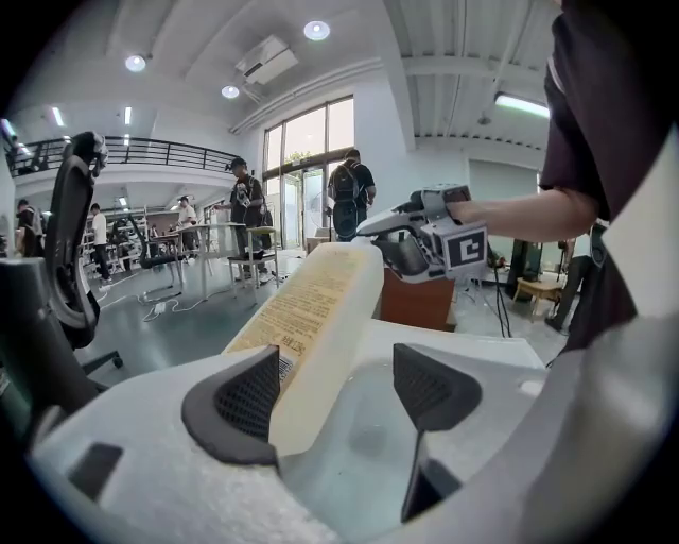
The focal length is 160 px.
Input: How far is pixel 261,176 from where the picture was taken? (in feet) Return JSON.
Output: {"answer_ft": 15.6}
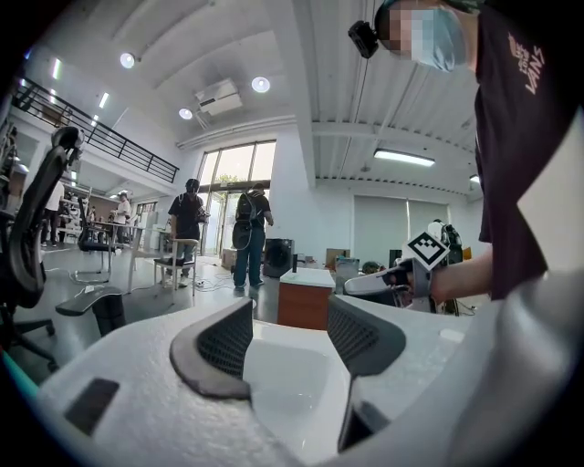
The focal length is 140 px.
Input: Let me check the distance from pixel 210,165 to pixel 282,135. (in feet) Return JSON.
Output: {"answer_ft": 10.7}
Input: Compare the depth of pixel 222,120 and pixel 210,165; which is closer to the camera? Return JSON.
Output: {"answer": "pixel 222,120"}
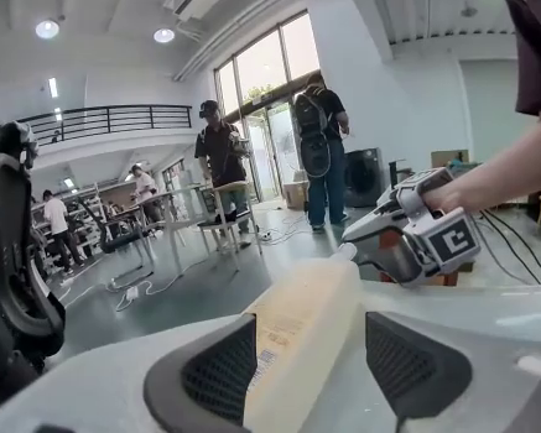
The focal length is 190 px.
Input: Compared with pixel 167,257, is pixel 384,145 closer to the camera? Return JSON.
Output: {"answer": false}
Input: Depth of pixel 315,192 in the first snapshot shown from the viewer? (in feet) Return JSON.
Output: {"answer_ft": 14.0}
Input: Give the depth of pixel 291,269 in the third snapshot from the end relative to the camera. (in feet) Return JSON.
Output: {"answer_ft": 8.9}
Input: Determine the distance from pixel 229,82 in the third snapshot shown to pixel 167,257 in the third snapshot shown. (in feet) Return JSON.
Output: {"answer_ft": 17.1}
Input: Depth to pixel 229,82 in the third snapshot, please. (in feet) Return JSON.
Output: {"answer_ft": 16.5}
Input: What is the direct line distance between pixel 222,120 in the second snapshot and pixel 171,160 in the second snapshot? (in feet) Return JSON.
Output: {"answer_ft": 8.8}
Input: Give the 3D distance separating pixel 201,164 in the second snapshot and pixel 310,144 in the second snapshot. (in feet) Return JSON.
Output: {"answer_ft": 17.3}
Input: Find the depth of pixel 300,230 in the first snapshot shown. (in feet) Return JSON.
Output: {"answer_ft": 16.6}
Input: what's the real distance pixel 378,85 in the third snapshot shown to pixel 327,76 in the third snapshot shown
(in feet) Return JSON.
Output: {"answer_ft": 3.3}
